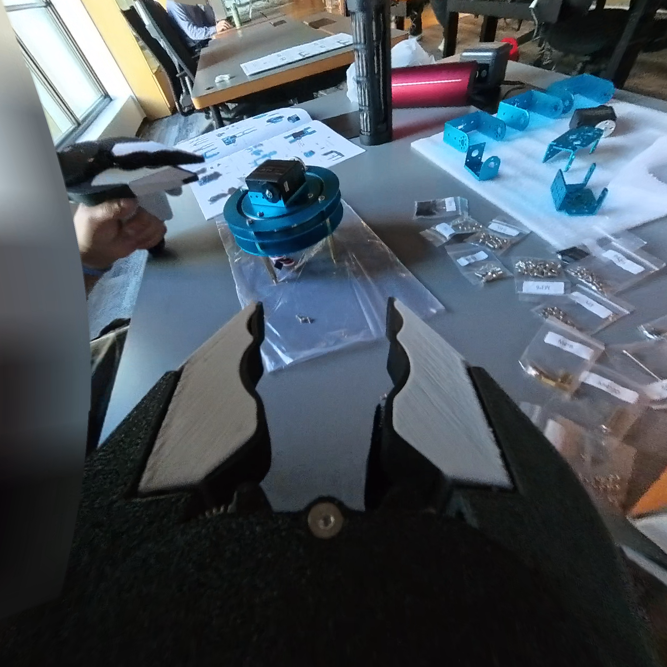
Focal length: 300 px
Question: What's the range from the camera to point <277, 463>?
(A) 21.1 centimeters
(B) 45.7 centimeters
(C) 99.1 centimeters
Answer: A

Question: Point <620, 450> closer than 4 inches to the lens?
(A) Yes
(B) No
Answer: B

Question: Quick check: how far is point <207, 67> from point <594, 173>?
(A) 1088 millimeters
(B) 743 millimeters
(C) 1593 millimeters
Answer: C

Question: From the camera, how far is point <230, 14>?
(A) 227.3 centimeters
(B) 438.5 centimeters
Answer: B

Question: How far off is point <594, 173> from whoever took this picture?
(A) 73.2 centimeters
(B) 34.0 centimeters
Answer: B

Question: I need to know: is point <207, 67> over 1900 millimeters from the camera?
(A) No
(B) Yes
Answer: A

